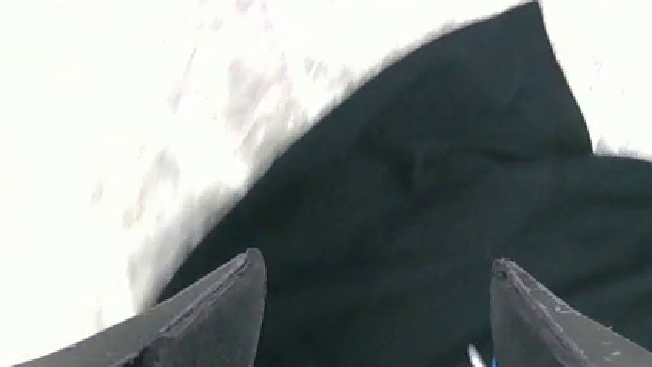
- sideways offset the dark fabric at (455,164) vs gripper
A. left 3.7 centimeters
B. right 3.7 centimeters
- B.
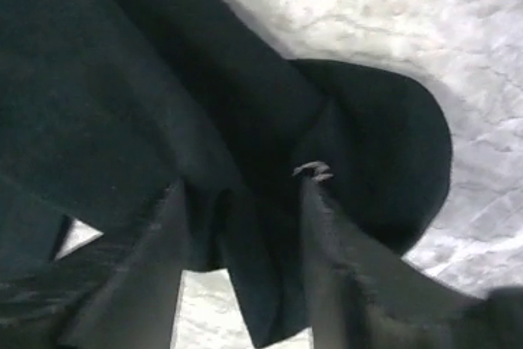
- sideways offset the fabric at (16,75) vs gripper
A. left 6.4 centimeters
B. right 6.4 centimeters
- A.
